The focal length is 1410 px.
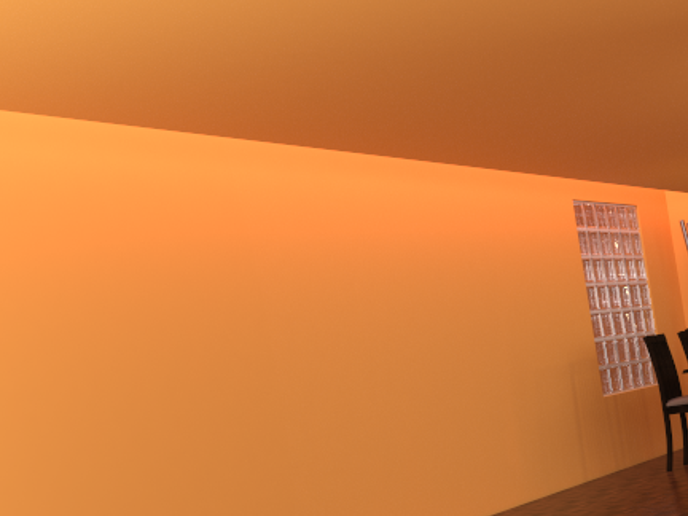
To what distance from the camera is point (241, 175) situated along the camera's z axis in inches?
235

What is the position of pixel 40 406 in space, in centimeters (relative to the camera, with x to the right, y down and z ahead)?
(-100, 50, 483)

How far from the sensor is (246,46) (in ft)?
13.0

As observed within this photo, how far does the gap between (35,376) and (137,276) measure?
25.7 inches

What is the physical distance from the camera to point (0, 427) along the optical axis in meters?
4.68

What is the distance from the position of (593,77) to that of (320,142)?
1.14 m

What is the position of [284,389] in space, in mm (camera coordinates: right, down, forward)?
(-246, 548, 5939)

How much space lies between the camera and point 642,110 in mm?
5849

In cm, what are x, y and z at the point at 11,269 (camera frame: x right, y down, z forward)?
(-108, 4, 485)

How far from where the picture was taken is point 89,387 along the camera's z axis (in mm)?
5030

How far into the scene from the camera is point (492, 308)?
7598 millimetres

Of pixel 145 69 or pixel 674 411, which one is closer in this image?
pixel 145 69

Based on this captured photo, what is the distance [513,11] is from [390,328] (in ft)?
9.65

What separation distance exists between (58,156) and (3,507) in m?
1.25

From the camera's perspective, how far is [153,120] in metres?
4.77

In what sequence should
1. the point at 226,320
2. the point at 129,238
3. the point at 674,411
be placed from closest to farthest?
1. the point at 129,238
2. the point at 226,320
3. the point at 674,411

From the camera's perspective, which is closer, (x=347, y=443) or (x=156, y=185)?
(x=156, y=185)

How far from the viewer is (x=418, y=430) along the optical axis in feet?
22.1

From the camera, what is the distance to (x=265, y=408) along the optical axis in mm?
5811

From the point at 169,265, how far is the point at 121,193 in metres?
0.33

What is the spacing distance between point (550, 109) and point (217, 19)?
216cm

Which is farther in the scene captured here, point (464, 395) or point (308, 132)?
point (464, 395)

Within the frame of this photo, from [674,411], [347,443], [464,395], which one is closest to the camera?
[347,443]
